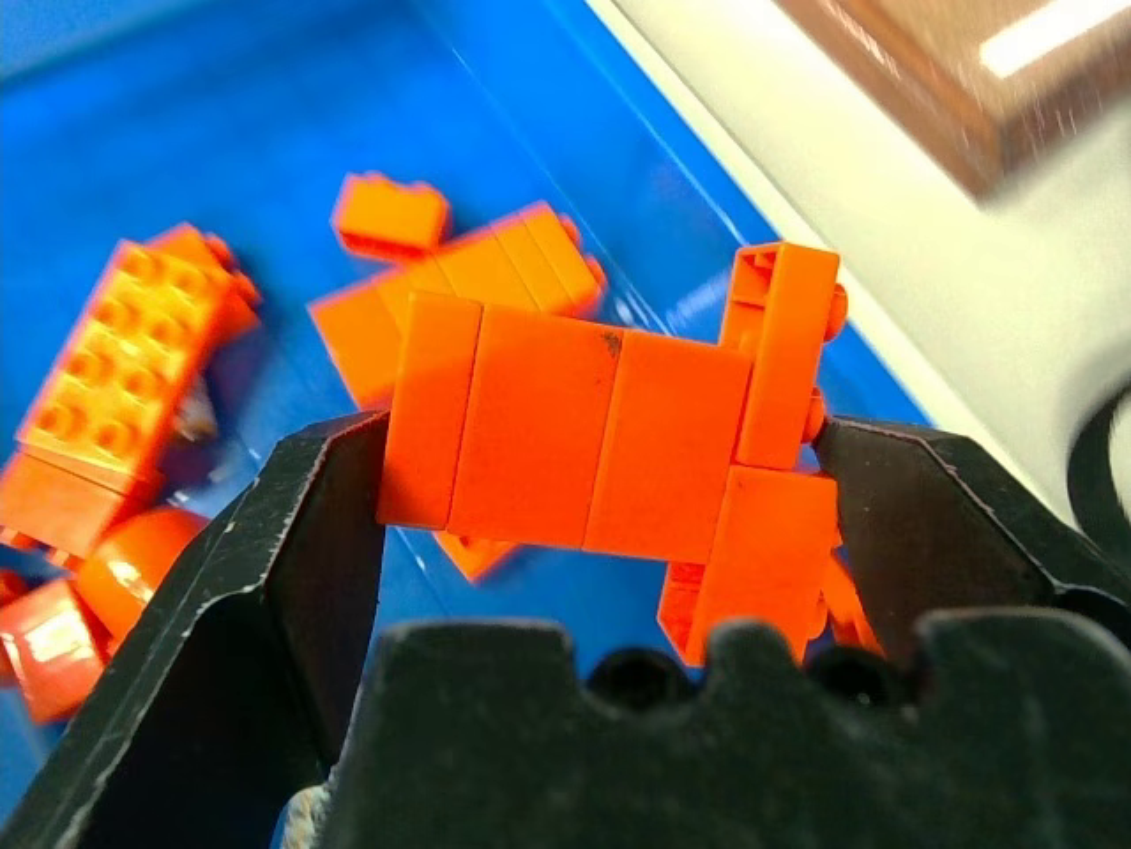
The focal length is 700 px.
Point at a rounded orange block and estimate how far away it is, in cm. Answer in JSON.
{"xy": [131, 561], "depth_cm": 15.2}
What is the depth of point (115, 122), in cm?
21.3
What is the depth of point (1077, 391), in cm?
22.0
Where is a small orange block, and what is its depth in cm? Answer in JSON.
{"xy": [433, 379], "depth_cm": 9.3}
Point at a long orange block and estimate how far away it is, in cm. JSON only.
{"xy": [677, 390], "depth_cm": 9.5}
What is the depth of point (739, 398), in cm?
9.6
